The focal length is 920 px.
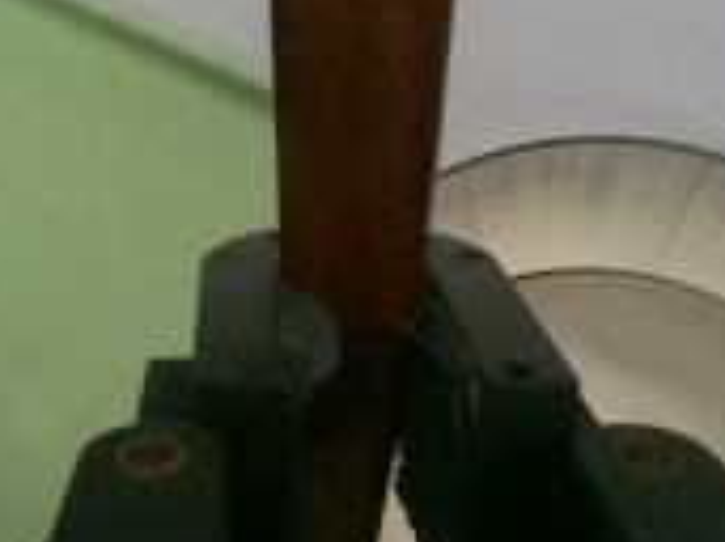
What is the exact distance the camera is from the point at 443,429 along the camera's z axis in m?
0.086

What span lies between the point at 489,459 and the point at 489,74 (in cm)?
20.7

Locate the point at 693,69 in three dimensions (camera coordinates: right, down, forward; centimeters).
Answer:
(9.3, -5.7, 27.3)

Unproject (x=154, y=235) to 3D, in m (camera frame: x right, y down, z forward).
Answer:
(-0.060, -0.010, 0.260)

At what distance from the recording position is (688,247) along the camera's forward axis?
242mm

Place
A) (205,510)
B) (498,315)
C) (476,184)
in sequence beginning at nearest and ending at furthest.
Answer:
(205,510) → (498,315) → (476,184)

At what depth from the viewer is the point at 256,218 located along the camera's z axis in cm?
26.1

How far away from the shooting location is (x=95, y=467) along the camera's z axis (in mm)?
70

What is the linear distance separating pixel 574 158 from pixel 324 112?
0.164m

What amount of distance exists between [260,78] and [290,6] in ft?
0.602

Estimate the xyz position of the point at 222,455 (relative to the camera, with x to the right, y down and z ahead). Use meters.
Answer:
(-0.011, 0.015, 0.073)

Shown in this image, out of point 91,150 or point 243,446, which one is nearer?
point 243,446

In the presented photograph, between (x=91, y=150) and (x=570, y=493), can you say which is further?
(x=91, y=150)

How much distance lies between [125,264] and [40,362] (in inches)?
1.44

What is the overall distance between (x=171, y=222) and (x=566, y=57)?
0.405ft

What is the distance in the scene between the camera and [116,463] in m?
0.071

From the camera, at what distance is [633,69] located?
273 mm

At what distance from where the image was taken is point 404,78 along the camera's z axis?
8.3 cm

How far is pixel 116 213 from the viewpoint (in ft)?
0.855

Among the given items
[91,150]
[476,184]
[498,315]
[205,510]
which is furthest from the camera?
[91,150]

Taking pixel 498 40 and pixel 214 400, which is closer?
pixel 214 400

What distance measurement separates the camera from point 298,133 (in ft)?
0.284

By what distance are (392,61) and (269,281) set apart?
1.06 inches
